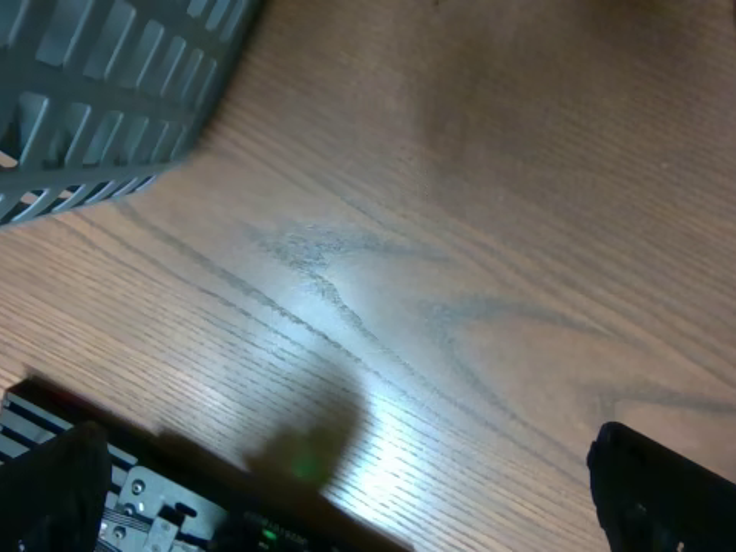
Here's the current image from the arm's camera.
<question>I want to know how far pixel (652, 247) is from the camera. Answer in a sentence.</question>
<answer>Seen from the camera, pixel (652, 247) lies at a depth of 11.5 inches.</answer>
<question>In this picture, how far from the camera is pixel (607, 341)? Answer in a sentence.</question>
<answer>Seen from the camera, pixel (607, 341) lies at a depth of 12.0 inches.</answer>
<question>What is the depth value of pixel (611, 362)? Answer in a sentence.</question>
<answer>Along the camera's viewing axis, pixel (611, 362) is 12.0 inches out.</answer>
<question>does the camera sit more than 4.9 inches from pixel (523, 28)</question>
<answer>yes</answer>
